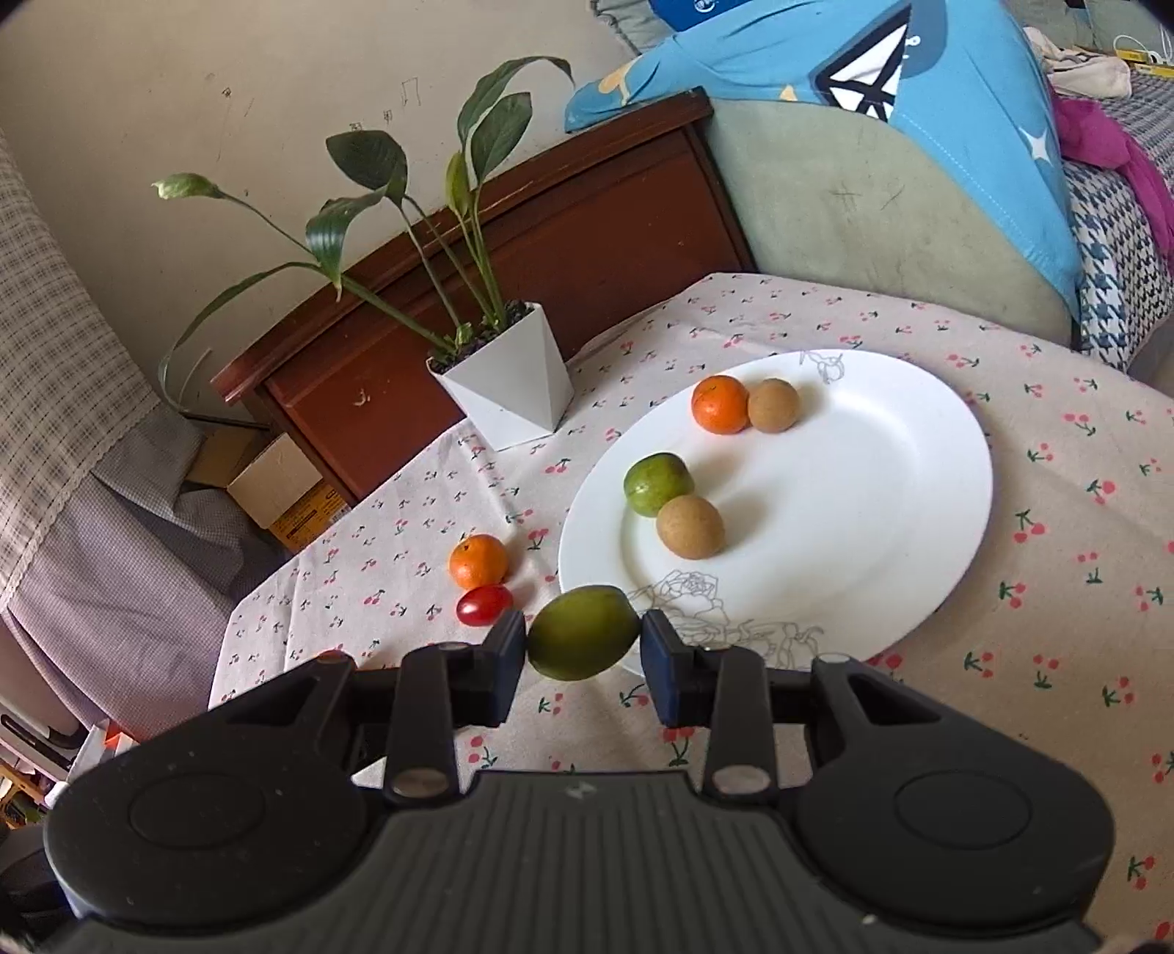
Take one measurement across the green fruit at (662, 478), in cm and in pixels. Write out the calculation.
Physical size ≈ 3.2 cm
Edges: (627, 501), (684, 464)
Apparent size = √((684 - 627)² + (501 - 464)²) = 68 px
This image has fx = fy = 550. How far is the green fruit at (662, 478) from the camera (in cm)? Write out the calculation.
Depth = focal length · physical size / apparent size = 550 · 3.2 / 68 = 25.9 cm
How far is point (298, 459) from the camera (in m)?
0.550
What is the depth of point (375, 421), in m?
0.446
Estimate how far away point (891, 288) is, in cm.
35.7
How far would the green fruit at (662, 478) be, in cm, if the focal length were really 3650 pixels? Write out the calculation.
Depth = focal length · physical size / apparent size = 3650 · 3.2 / 68 = 171.8 cm
